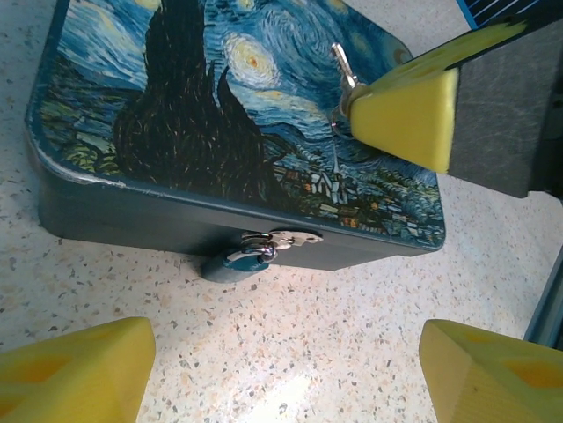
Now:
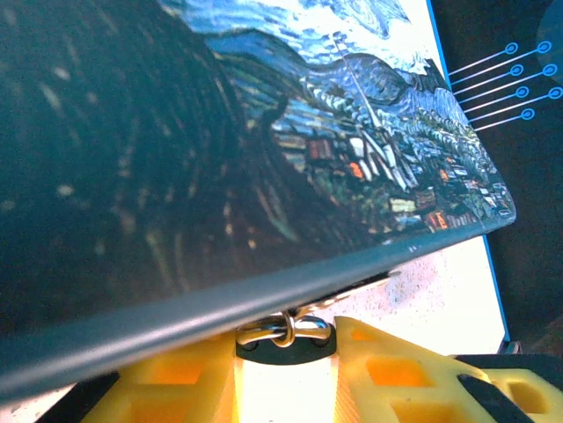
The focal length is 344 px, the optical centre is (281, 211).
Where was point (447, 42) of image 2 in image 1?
out of view
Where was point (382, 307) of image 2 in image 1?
hidden
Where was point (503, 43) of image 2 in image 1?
out of view
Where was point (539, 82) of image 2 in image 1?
out of view
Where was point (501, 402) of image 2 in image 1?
on the gripper
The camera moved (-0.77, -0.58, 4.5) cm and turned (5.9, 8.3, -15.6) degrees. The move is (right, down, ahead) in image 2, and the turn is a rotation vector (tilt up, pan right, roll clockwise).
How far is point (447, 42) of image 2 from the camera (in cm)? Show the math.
Same point in image 1: out of view, so can't triangulate
Depth ~ 61.1 cm
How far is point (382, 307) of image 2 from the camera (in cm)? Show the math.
Same point in image 1: hidden, so can't triangulate
Depth ~ 26.2 cm
